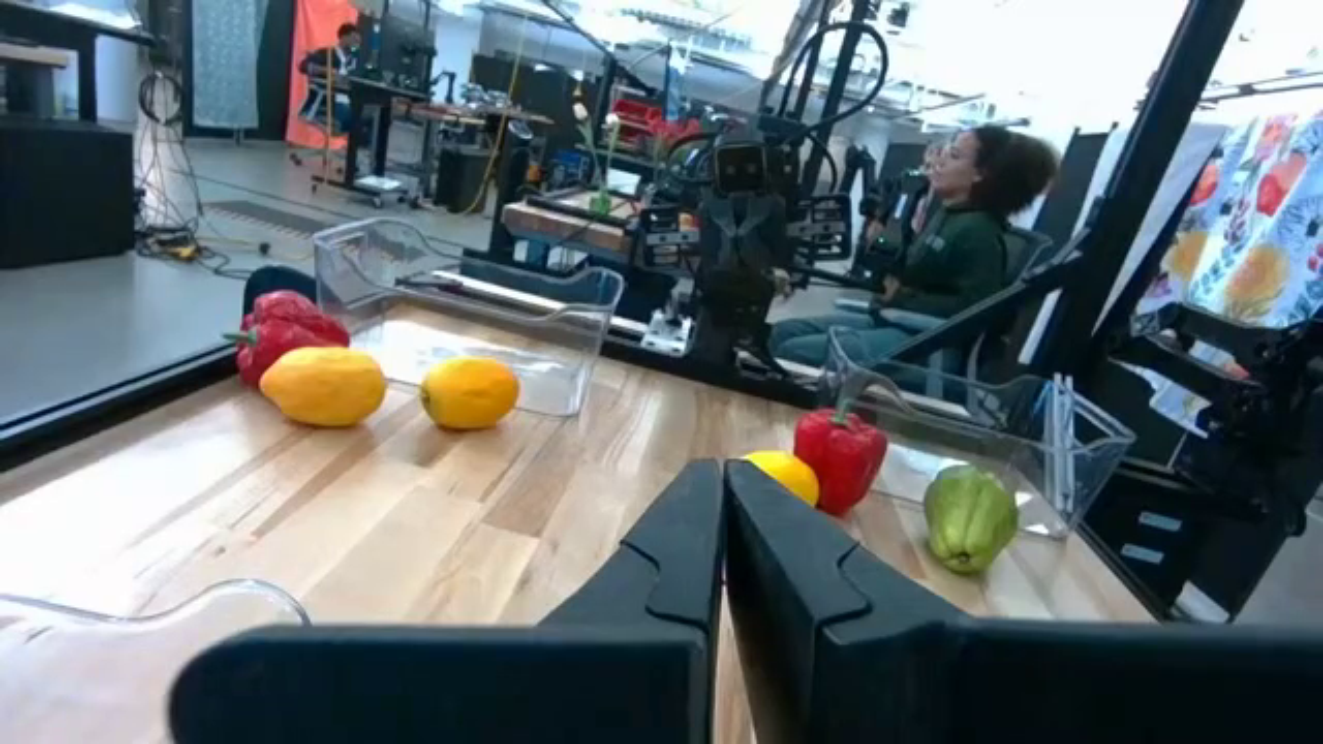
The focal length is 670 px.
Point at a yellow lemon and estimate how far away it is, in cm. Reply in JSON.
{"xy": [470, 383], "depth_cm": 50.7}
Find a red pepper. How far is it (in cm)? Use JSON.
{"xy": [838, 443], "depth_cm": 51.6}
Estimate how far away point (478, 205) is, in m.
5.69
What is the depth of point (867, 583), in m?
0.07
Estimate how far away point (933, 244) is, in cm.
214.5
